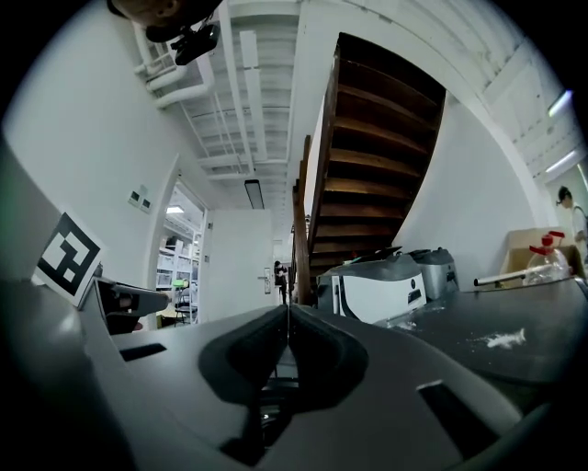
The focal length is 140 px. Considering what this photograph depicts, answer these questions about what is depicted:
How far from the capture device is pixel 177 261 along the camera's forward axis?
3157mm

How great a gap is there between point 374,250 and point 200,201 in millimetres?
2512

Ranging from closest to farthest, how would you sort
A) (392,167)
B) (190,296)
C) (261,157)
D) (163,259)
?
(392,167), (261,157), (190,296), (163,259)

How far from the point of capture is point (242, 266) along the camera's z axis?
5.707 feet

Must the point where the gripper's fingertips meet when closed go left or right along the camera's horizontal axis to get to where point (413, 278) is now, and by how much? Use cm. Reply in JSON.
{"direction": "right", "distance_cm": 67.7}

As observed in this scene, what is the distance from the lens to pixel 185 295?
8.414ft

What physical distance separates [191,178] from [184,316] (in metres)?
2.67

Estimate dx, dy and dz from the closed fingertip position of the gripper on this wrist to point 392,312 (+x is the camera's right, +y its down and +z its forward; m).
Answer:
(0.489, 0.289, 0.411)

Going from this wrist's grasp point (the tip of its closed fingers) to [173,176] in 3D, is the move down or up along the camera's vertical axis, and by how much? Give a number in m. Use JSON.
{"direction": "up", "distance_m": 0.622}

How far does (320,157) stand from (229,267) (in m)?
1.65

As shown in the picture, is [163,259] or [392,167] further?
[163,259]

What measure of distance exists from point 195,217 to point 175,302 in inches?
85.76

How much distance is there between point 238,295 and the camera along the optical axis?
163.8cm

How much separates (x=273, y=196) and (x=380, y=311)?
2.54m

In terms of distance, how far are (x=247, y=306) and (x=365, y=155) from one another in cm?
211.3

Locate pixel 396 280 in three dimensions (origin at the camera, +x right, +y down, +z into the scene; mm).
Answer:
(519, 199, 563)

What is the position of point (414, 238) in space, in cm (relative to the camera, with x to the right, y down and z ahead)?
(156.1, -0.8, 138.7)

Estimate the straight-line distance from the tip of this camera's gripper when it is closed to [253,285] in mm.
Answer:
1736

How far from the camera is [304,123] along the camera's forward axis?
3.552 feet

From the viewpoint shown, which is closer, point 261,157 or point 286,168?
point 261,157

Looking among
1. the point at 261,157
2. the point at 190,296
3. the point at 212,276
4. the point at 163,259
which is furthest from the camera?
the point at 163,259

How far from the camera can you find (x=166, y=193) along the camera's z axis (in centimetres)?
91.0

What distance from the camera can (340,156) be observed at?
1044 millimetres

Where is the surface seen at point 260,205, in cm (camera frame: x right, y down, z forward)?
(-51.8, -59.3, 236.6)

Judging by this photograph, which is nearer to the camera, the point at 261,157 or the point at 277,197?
the point at 261,157

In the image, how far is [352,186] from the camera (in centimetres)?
125.0

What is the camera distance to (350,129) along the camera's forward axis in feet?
2.88
